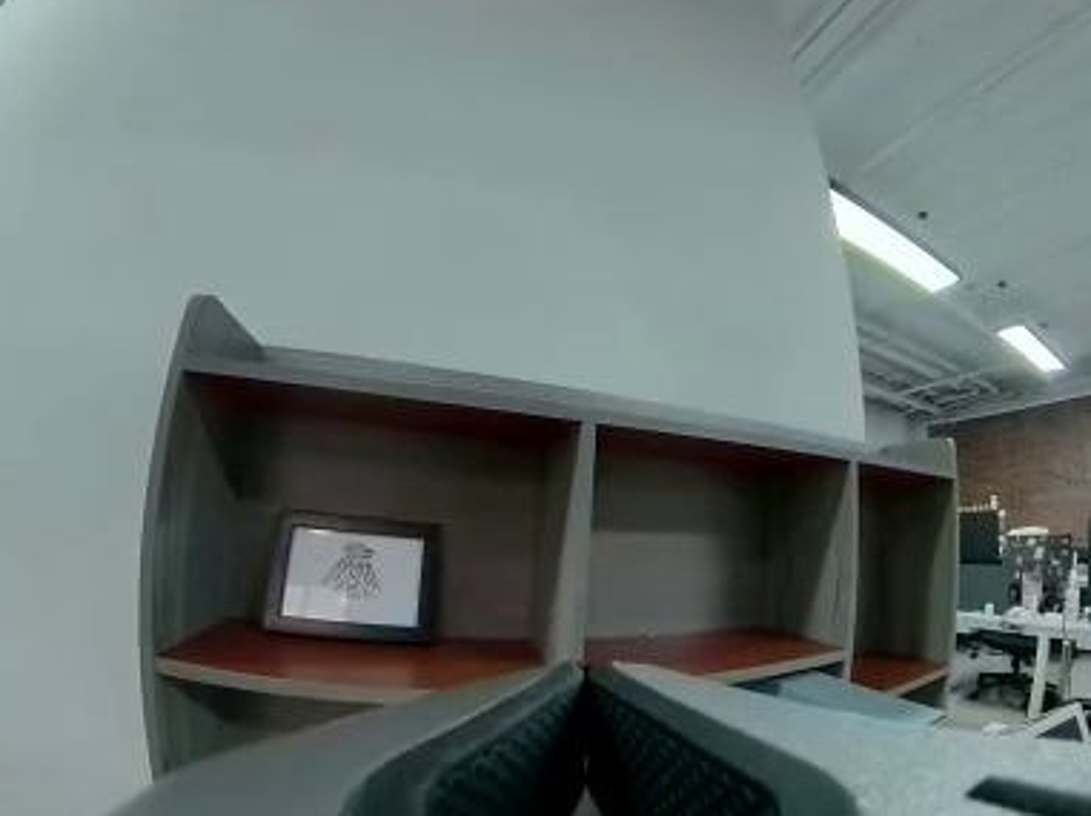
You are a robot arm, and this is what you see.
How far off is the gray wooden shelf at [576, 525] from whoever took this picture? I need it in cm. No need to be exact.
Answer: 32 cm
